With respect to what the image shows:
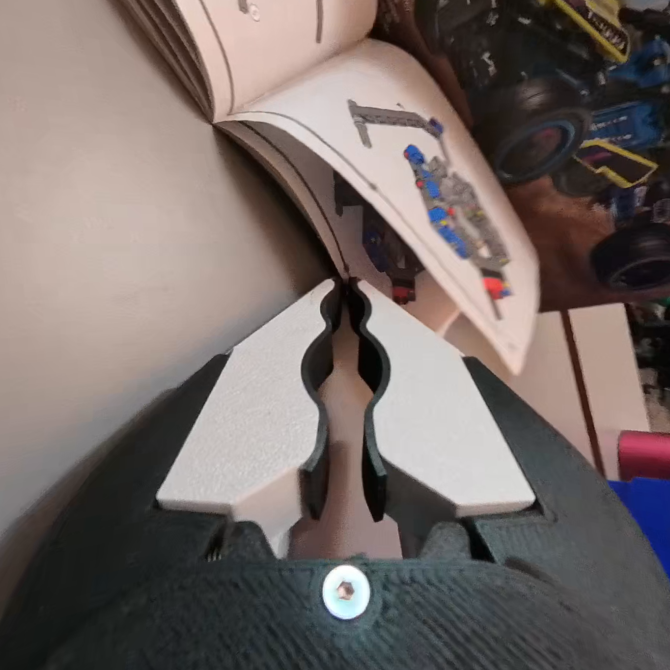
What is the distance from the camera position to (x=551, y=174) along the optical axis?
17.2cm

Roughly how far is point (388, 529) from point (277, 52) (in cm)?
18.3

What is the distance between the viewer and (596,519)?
62mm

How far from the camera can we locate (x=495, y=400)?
3.24 inches

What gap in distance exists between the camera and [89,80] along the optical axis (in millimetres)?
106

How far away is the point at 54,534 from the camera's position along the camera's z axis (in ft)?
0.203

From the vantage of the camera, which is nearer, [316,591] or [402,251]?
[316,591]

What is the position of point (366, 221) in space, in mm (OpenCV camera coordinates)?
(13, -44, 153)

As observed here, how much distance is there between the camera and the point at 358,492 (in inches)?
6.09

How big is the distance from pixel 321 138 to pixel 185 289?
0.062 meters

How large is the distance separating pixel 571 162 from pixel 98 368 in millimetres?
193

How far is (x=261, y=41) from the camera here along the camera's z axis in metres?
0.127

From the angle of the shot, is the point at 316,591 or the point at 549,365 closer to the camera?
the point at 316,591

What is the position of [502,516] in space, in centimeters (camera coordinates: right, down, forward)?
(2.7, 2.8, 6.3)

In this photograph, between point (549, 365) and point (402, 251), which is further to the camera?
point (549, 365)

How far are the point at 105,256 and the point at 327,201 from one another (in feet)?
0.240

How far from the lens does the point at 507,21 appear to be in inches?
6.02
